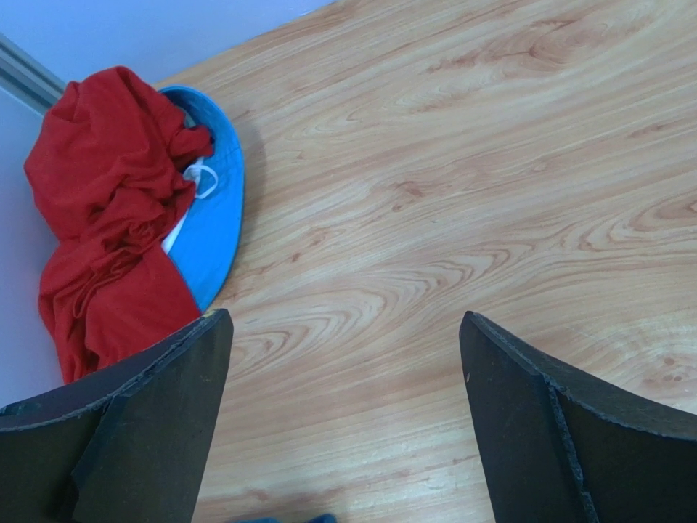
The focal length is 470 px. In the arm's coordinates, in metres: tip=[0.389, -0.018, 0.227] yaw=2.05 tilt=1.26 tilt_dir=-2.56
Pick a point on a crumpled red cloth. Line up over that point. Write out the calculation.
Crumpled red cloth: at (100, 218)
Going straight down, the gripper lands at: (441, 396)
Offset right in the picture ≈ -0.260 m
Offset up in the picture ≈ 0.140 m
Picture right, in the arm's axes = (cos(yaw), sin(yaw)) = (cos(2.05), sin(2.05)) = (-0.461, 0.887)
Picture up, in the arm's axes = (-sin(yaw), cos(yaw)) = (-0.887, -0.461)
Move = offset right × picture right + offset up × picture up = -0.260 × (-0.461, 0.887) + 0.140 × (-0.887, -0.461) = (-0.004, -0.295) m
Target = tip + move = (0.389, -0.018) + (-0.004, -0.295) = (0.385, -0.313) m
Length of the move = √((-0.004)² + (-0.295)²) = 0.295 m
Lined up before moving (within 0.02 m)? 0.295 ≥ 0.02, so no
